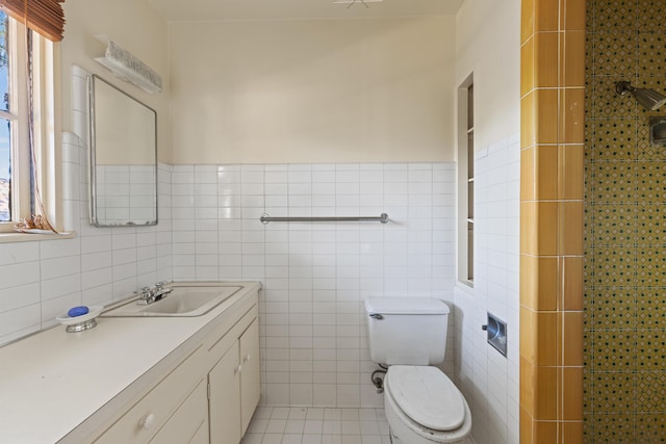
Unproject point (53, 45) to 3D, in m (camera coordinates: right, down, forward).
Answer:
(-1.13, -0.72, 1.32)

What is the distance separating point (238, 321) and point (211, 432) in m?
0.49

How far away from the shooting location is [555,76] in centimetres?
120

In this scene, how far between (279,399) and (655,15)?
9.47 ft

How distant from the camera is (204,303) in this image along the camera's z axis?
1880mm

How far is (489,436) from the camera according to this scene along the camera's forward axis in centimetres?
157

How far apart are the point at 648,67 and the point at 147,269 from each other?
277 cm

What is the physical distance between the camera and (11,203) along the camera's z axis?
123 centimetres

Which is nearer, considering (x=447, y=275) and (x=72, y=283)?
(x=72, y=283)

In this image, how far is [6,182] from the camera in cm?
121

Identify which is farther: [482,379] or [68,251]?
[482,379]

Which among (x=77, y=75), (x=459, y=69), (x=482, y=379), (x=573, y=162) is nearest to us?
(x=573, y=162)

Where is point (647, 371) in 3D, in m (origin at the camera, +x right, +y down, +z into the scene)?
(1.53, 0.73, 1.58)

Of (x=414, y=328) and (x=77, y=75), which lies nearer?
(x=77, y=75)

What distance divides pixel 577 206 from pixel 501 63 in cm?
73

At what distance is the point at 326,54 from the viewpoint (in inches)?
82.3

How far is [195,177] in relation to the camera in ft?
7.06

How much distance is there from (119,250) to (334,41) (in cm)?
176

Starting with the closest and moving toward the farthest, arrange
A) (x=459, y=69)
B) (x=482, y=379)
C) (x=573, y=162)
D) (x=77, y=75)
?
1. (x=573, y=162)
2. (x=77, y=75)
3. (x=482, y=379)
4. (x=459, y=69)

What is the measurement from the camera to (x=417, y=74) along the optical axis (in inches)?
81.7

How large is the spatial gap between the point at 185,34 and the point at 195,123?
1.88 feet

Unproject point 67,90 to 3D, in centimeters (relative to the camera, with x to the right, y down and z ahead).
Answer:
(-113, -56, 138)

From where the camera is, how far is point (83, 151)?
1450 millimetres
